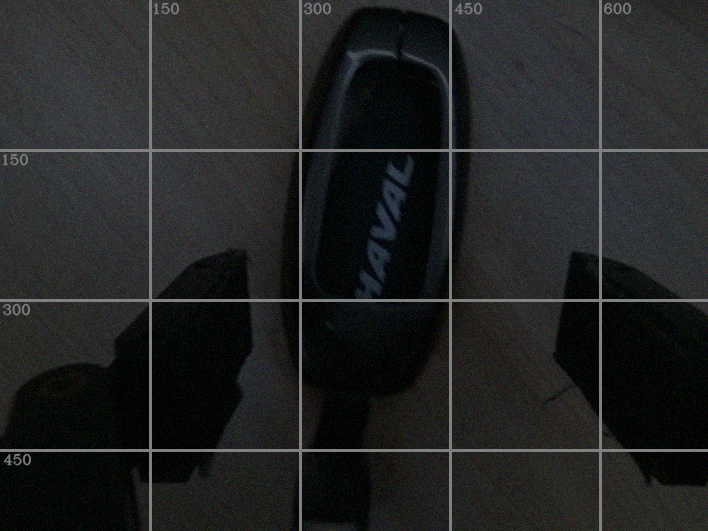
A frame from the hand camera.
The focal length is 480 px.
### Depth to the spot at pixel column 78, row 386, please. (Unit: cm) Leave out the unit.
6.4

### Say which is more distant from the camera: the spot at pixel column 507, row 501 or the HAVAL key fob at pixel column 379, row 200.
spot at pixel column 507, row 501

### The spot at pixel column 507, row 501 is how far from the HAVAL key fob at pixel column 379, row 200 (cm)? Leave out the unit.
9.5

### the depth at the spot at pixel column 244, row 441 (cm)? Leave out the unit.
13.2

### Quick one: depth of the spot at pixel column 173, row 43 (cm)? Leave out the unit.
11.8

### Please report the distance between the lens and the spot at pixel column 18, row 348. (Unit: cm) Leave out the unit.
12.7

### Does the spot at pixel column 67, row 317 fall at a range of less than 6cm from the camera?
No

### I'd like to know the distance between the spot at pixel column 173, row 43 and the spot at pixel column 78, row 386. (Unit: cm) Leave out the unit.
8.9

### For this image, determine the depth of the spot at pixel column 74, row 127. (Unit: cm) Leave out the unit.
12.0

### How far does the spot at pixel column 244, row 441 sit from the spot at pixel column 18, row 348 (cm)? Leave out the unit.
6.4

